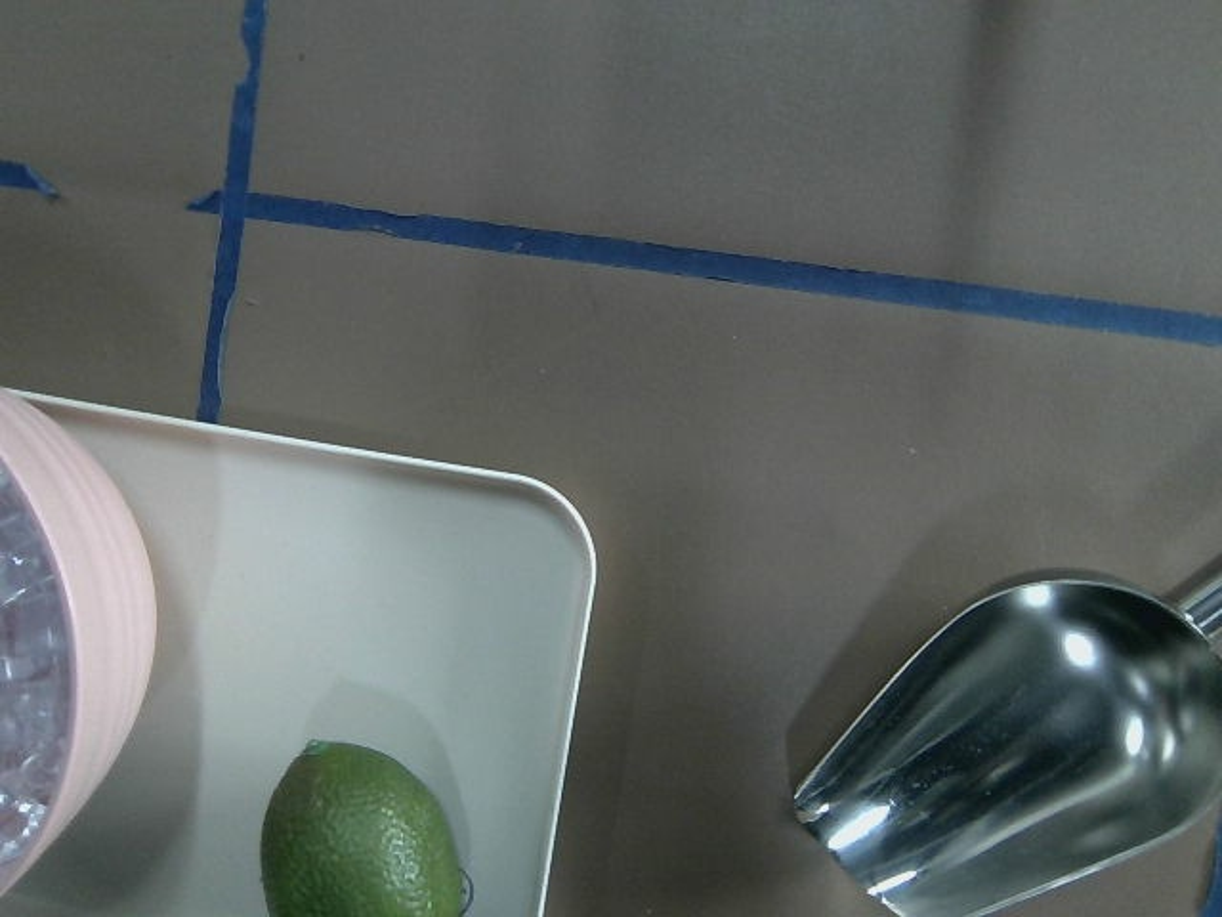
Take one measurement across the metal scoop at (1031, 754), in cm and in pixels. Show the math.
Real span ≈ 10.1 cm
Endpoints: (972, 606), (1080, 876)
Span in the image = √((1080 − 972)² + (876 − 606)²) = 291 px
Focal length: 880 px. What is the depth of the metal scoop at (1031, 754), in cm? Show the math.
Distance = focal length × real span / span in the image = 880 × 10.1 / 291 = 30.5 cm
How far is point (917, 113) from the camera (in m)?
0.314
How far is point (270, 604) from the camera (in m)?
0.354
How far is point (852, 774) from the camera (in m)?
0.314
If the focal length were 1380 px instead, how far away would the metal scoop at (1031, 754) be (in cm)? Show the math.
Distance = focal length × real span / span in the image = 1380 × 10.1 / 291 = 47.9 cm
